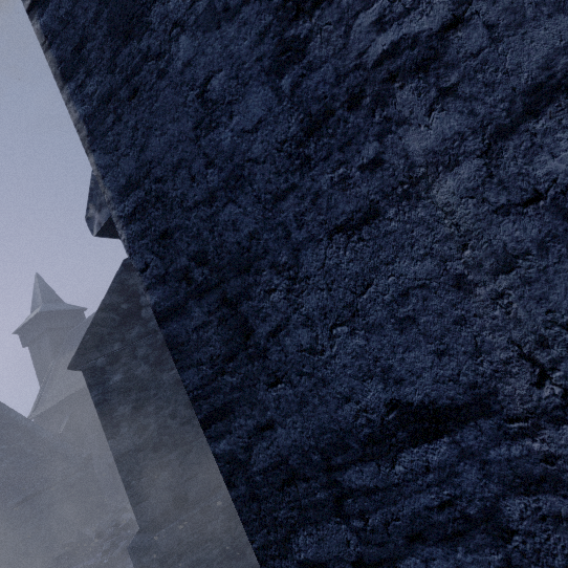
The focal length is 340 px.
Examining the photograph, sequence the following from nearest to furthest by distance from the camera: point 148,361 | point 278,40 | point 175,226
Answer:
point 278,40 → point 175,226 → point 148,361

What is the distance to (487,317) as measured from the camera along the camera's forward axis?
125 cm

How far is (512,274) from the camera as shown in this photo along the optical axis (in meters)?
1.21

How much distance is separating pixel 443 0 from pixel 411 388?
58.5 inches

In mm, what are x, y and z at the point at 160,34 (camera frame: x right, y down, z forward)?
(-680, -1375, 1808)

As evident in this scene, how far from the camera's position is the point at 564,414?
3.84 feet

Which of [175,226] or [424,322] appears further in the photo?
[175,226]

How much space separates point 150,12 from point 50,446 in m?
21.0

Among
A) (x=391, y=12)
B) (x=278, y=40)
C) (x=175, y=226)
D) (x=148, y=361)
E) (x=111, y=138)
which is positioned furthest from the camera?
(x=148, y=361)

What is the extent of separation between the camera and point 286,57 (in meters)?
1.52

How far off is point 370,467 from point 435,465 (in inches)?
10.0

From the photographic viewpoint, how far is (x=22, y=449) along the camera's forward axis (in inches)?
641

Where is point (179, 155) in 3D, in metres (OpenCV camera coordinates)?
(-0.56, -0.69, 1.78)

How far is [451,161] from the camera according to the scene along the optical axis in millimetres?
1279

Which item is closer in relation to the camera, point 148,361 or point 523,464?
point 523,464

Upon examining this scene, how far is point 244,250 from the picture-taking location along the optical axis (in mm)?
1637

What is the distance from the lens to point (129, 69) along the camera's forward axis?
1906 mm

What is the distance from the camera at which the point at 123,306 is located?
5.13 meters

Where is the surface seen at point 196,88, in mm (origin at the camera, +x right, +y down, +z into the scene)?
(-460, -1020, 1725)

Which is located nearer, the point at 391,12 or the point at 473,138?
the point at 473,138

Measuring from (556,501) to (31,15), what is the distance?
12.8 ft

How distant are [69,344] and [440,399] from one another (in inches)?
1294

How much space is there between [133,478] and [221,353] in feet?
13.4
